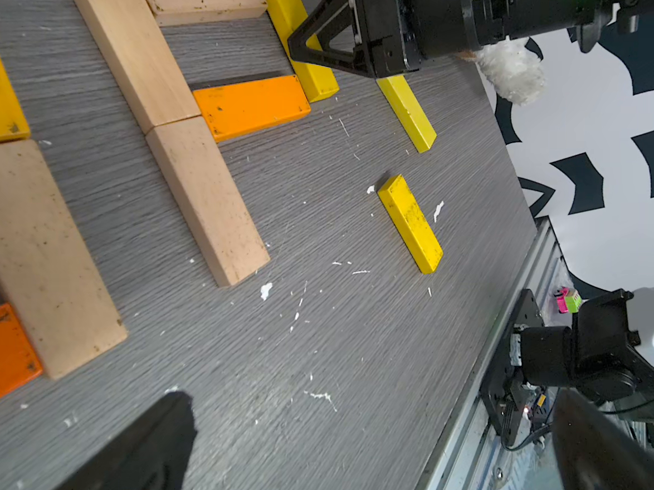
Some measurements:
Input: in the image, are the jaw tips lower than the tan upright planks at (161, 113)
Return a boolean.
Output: True
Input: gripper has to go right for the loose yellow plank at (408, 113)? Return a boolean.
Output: True
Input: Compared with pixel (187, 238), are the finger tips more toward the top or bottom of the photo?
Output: Bottom
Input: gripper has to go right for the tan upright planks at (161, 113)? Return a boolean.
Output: False
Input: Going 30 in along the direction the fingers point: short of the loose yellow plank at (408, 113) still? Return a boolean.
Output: False
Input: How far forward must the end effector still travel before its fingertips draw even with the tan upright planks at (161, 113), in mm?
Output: Approx. 137 mm
